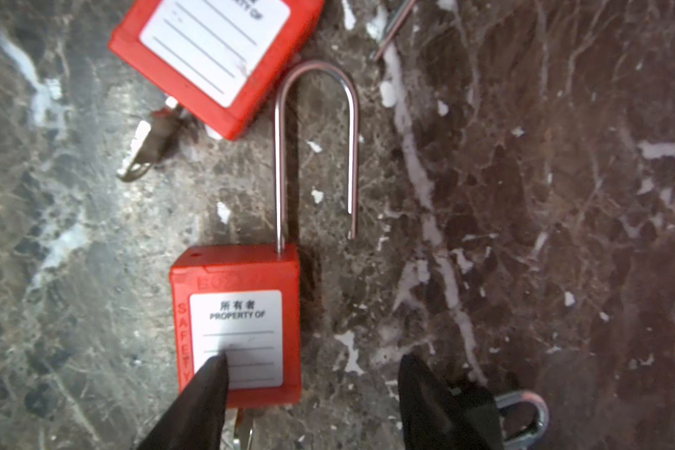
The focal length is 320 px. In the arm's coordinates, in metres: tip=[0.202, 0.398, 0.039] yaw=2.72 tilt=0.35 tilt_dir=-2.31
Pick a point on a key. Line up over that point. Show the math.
Key: at (244, 436)
Where the gripper would land: (306, 361)
Error right in the picture ≈ -0.020 m
Error up in the picture ≈ -0.035 m
Picture right, in the arm's axes = (cos(yaw), sin(yaw)) = (cos(2.72), sin(2.72)) = (-0.912, 0.409)
Picture up, in the arm's axes = (-sin(yaw), cos(yaw)) = (-0.409, -0.912)
Move = error right × picture right + error up × picture up = -0.020 × (-0.912, 0.409) + (-0.035) × (-0.409, -0.912) = (0.033, 0.024) m
Goal = tip + move = (0.202, 0.398) + (0.033, 0.024) = (0.235, 0.422) m
Length of the move = √(0.033² + 0.024²) = 0.041 m
Lined up before moving (within 0.02 m)? 0.041 ≥ 0.02, so no
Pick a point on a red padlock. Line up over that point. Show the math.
Red padlock: at (239, 325)
Where the gripper would land: (306, 361)
Error right in the picture ≈ -0.020 m
Error up in the picture ≈ 0.013 m
Picture right, in the arm's axes = (cos(yaw), sin(yaw)) = (cos(2.72), sin(2.72)) = (-0.912, 0.409)
Picture up, in the arm's axes = (-sin(yaw), cos(yaw)) = (-0.409, -0.912)
Move = error right × picture right + error up × picture up = -0.020 × (-0.912, 0.409) + 0.013 × (-0.409, -0.912) = (0.013, -0.020) m
Goal = tip + move = (0.202, 0.398) + (0.013, -0.020) = (0.215, 0.378) m
Length of the move = √(0.013² + (-0.020)²) = 0.024 m
Lined up before moving (within 0.02 m)? 0.024 ≥ 0.02, so no
